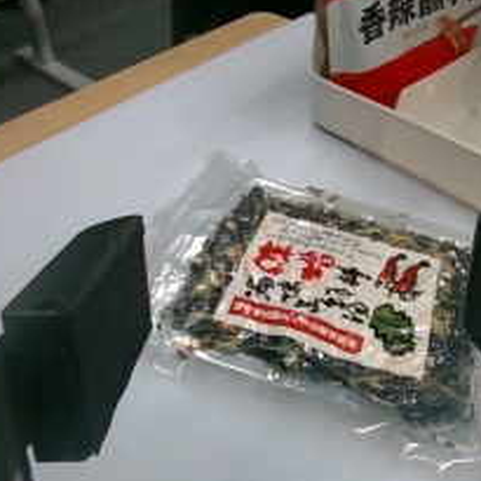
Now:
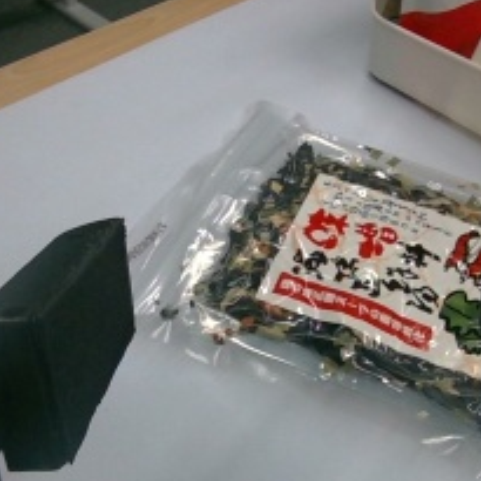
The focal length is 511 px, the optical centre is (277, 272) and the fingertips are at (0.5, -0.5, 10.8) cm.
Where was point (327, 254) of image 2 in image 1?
[274, 279]
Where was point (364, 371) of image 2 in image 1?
[305, 374]
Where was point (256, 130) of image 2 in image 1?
[214, 176]
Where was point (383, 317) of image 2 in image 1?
[321, 329]
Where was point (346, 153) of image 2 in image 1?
[291, 193]
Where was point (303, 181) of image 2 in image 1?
[254, 219]
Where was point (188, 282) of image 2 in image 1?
[156, 308]
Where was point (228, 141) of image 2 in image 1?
[190, 187]
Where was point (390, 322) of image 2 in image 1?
[327, 333]
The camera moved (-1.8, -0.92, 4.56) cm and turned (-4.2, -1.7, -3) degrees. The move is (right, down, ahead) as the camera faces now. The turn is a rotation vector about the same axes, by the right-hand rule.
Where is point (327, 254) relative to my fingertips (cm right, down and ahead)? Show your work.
In image 1: (274, 279)
Lens distortion: small
Corrected for the turn = (274, 279) rotated by (4.2, 1.7, 3) degrees = (290, 242)
Parallax in x = 290 - 327 = -37 px
Pixels from centre = 290 - 277 = 13 px
Depth = (focal length * move right - pixels from centre * move ahead) / parallax = (511 * (-1.8) - 13 * 4.56) / (-37) = (-919.8 - 59.28) / (-37) = -979.08 / (-37) = 26.5 cm
Right of the camera = (x - centre x) * depth / focal length = (327 - 277) * 26.5 / 511 = 2.6 cm
Down from the camera = (y - centre y) * depth / focal length = (254 - 272) * 26.5 / 511 = -0.9 cm
Offset = (right, down, depth) - fingertips = (2.6, -0.9, 26.5) - (0.5, -0.5, 10.8) = (2.1, -0.4, 15.7) cm
Would closing now pinch that exact spot? no
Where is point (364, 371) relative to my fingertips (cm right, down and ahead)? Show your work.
In image 1: (305, 374)
Lens distortion: small
Corrected for the turn = (305, 374) rotated by (4.2, 1.7, 3) degrees = (315, 337)
Parallax in x = 315 - 364 = -49 px
Pixels from centre = 315 - 277 = 38 px
Depth = (focal length * move right - pixels from centre * move ahead) / parallax = (511 * (-1.8) - 38 * 4.56) / (-49) = (-919.8 - 173.28) / (-49) = -1093.08 / (-49) = 22.3 cm
Right of the camera = (x - centre x) * depth / focal length = (364 - 277) * 22.3 / 511 = 3.8 cm
Down from the camera = (y - centre y) * depth / focal length = (371 - 272) * 22.3 / 511 = 4.3 cm
Offset = (right, down, depth) - fingertips = (3.8, 4.3, 22.3) - (0.5, -0.5, 10.8) = (3.3, 4.8, 11.5) cm
Would closing now pinch that exact spot? no
